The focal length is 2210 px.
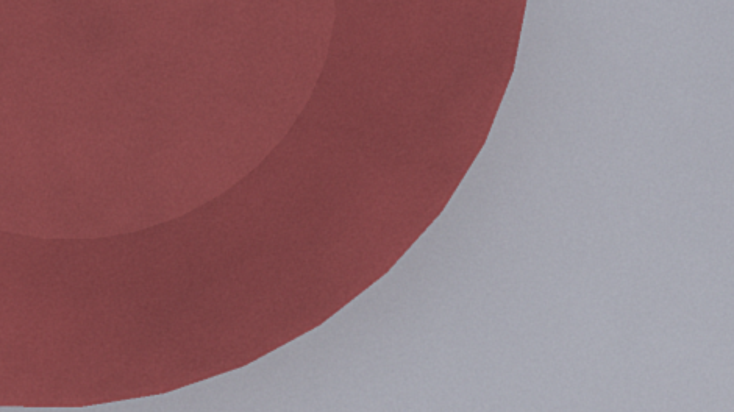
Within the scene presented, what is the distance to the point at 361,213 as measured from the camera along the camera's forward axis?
18.64 inches

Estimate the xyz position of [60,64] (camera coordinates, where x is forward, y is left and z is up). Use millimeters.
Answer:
(504, 71, 32)

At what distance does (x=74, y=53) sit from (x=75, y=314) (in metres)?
0.066

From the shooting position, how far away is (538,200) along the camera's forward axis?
0.490 m

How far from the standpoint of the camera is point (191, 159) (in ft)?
1.622

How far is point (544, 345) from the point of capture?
1.571 ft

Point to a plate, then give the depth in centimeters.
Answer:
(72, 64), 50.4 centimeters

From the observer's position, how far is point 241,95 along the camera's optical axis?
499 millimetres

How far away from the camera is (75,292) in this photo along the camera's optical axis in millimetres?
479

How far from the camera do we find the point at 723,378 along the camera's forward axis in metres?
0.474

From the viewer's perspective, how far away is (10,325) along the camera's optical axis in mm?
473

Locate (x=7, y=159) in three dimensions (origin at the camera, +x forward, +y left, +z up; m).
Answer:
(0.497, 0.082, 0.010)
